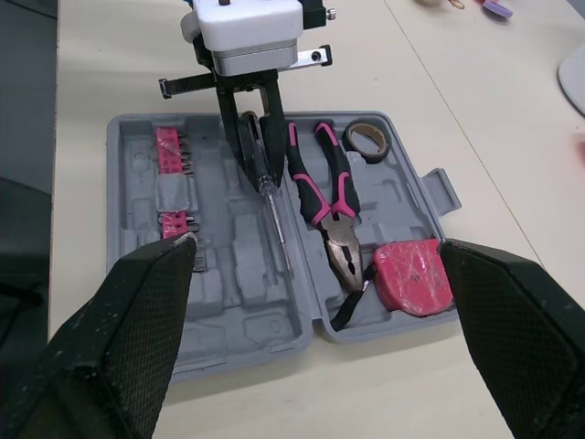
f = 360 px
Q1. Work out how far the spot at (550, 60) is from the camera's viewpoint. Answer in millimetres. Answer in JSON.
A1. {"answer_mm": 506}

Q2. If you stretched a string from the spot at (550, 60) straight to the spot at (456, 249), how long would it be (millimetres)? Answer in JSON.
A2. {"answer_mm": 585}

Q3. which of the spot at (100, 352) and the spot at (559, 134) does the camera see from farther away
Answer in JSON.
A3. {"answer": "spot at (559, 134)"}

Q4. the spot at (456, 249) further from lens than the spot at (414, 396)
Answer in JSON.
A4. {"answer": false}

Q5. I'd like to know the distance between the spot at (100, 352) and the spot at (414, 396). Answer in millimetres. Answer in JSON.
A5. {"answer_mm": 234}

Q6. quick q: the spot at (145, 401) under 40 millimeters from the cam? Answer in JSON.
A6. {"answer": false}

